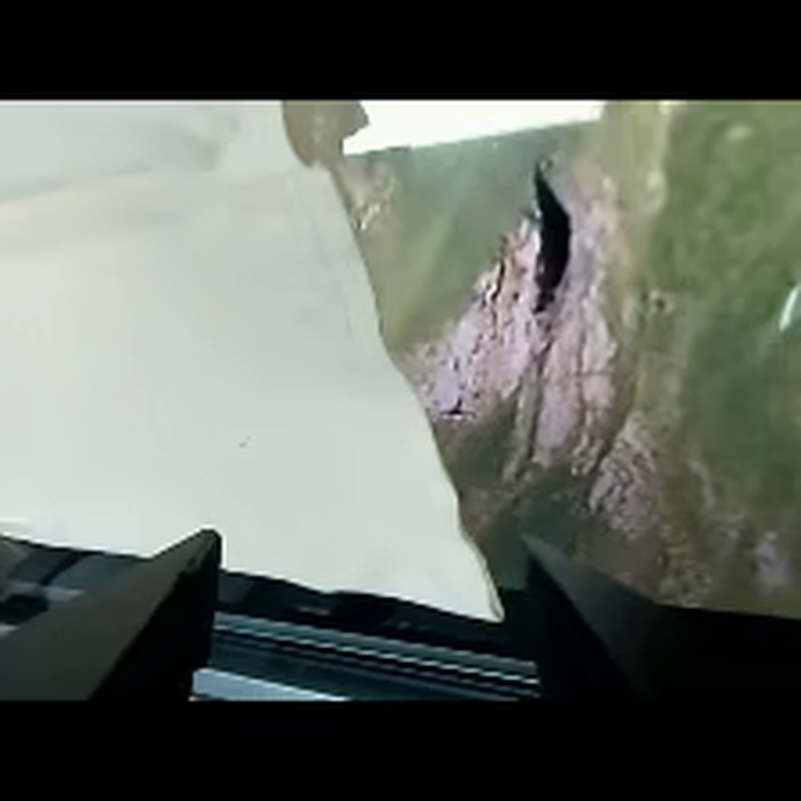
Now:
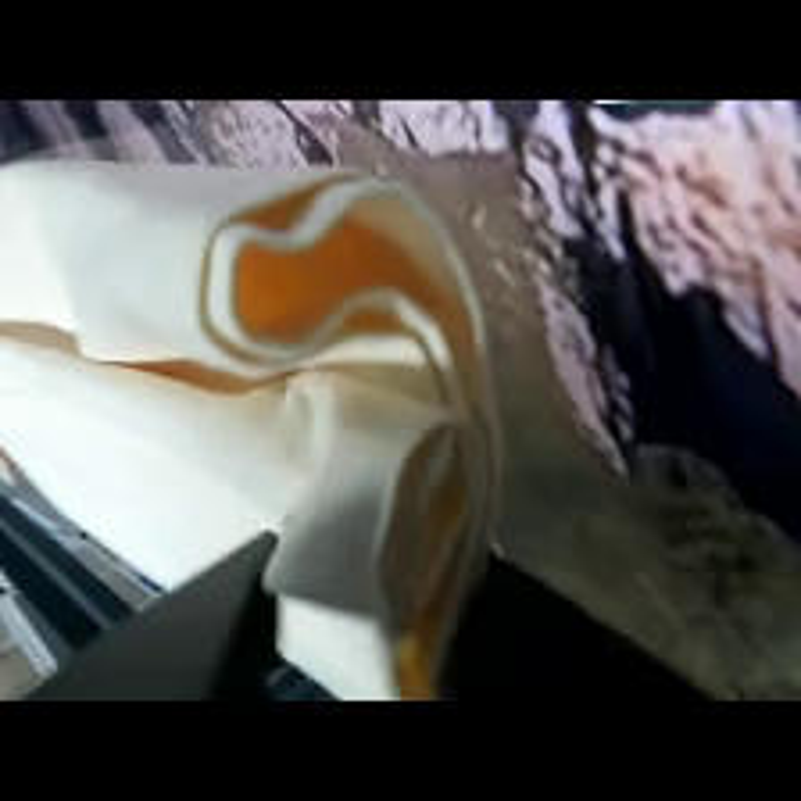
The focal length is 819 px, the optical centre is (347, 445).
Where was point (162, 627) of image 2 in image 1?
on the gripper
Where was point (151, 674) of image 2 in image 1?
on the gripper
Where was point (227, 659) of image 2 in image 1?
on the gripper
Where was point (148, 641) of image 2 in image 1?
on the gripper
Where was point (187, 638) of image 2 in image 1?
on the gripper
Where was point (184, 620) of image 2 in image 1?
on the gripper
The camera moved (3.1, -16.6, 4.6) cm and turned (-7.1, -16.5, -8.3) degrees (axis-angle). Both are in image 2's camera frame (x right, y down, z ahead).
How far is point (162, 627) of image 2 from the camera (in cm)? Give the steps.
Match in image 1: it moves with the camera, so can't triangulate
Estimated depth ≈ 12.5 cm
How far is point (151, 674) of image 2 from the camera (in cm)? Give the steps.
Match in image 1: it moves with the camera, so can't triangulate
Estimated depth ≈ 11.4 cm
